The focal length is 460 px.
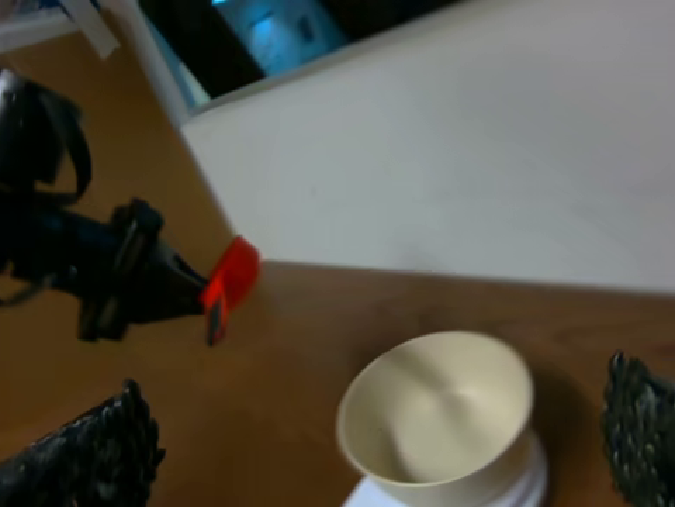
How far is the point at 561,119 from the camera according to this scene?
0.50m

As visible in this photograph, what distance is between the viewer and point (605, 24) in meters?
0.42

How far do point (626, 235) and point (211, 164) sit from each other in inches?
32.79

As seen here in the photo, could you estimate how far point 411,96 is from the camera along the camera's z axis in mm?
609

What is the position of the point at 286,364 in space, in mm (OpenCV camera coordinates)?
(-76, 167, 697)

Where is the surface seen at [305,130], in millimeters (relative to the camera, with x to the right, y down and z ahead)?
(-52, -210, 782)

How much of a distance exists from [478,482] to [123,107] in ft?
3.14

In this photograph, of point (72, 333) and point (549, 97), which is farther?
point (72, 333)

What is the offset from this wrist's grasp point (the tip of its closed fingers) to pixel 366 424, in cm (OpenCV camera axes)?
(2.2, 12.5, 33.1)

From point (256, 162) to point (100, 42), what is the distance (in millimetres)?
390

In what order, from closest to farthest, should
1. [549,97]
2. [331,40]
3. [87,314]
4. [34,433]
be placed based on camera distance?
[87,314] → [549,97] → [331,40] → [34,433]

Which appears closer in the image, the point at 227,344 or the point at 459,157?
the point at 459,157

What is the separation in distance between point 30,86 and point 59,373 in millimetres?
772

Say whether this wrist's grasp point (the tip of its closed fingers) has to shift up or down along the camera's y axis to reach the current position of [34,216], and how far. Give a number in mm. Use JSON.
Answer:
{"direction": "up", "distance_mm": 59}

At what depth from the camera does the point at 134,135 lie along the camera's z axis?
976mm

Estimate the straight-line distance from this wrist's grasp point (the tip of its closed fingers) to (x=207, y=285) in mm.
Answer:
302

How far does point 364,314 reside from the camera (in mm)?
736

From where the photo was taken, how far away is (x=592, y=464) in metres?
0.38

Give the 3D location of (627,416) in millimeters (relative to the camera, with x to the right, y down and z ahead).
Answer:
(52, 29, 79)

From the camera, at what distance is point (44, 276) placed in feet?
1.03

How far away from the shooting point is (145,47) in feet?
3.20

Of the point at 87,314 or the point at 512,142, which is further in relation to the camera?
the point at 512,142

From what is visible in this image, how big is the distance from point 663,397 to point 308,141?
2.478 ft

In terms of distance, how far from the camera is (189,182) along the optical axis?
3.463 feet

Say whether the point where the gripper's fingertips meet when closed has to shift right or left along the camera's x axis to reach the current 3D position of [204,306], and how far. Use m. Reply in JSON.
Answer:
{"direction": "left", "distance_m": 0.111}

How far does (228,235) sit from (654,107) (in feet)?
2.97

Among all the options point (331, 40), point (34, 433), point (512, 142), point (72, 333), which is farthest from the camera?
point (72, 333)
